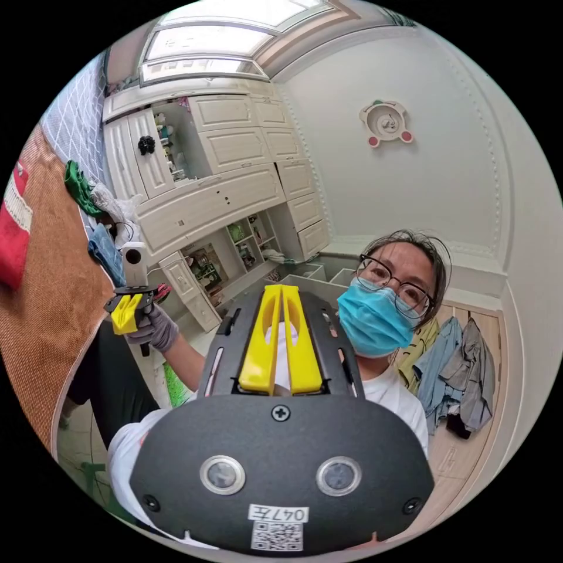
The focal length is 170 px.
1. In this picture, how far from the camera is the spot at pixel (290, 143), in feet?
About 7.3ft
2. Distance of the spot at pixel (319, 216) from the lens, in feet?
About 10.1ft
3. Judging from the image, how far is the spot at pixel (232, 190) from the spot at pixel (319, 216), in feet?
About 6.0ft
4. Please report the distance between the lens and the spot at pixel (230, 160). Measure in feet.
About 5.6ft
